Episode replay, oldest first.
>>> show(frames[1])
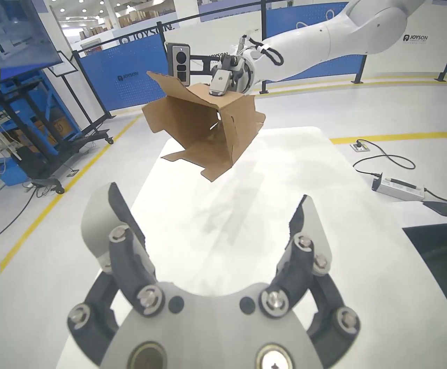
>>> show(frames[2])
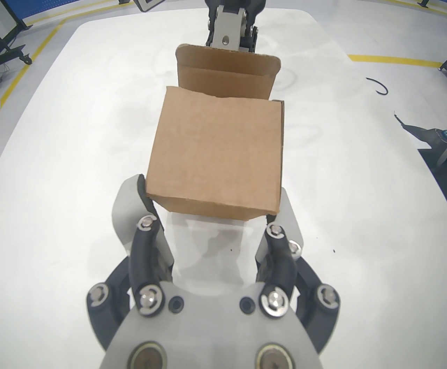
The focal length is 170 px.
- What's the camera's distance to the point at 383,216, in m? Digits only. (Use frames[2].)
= 0.17
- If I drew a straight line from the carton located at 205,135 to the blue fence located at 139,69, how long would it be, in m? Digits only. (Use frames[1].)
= 3.24
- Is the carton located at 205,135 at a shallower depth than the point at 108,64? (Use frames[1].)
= yes
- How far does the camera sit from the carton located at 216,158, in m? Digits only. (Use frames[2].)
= 0.10
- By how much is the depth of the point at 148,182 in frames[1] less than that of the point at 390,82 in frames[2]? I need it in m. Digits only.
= 0.64
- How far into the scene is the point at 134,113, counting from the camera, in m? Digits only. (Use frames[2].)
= 0.24
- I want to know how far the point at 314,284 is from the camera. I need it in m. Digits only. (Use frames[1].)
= 0.07
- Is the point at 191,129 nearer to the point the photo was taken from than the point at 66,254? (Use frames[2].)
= yes
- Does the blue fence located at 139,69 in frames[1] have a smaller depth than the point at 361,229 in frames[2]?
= no
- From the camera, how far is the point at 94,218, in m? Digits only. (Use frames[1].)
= 0.08
